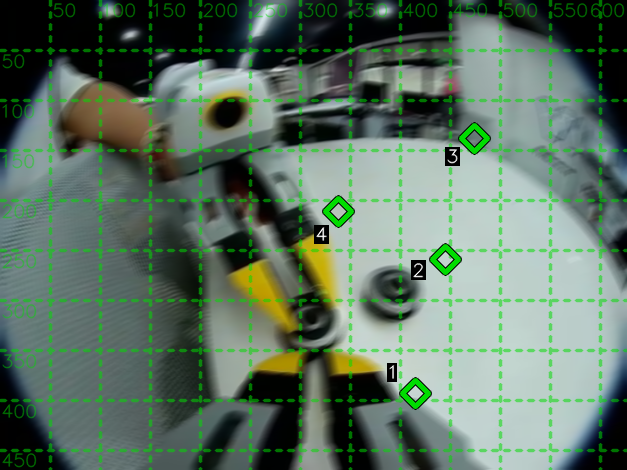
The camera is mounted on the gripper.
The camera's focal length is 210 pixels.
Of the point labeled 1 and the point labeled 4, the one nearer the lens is the point labeled 1.
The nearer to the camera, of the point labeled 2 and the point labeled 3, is the point labeled 2.
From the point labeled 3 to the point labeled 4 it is 232.8 cm.
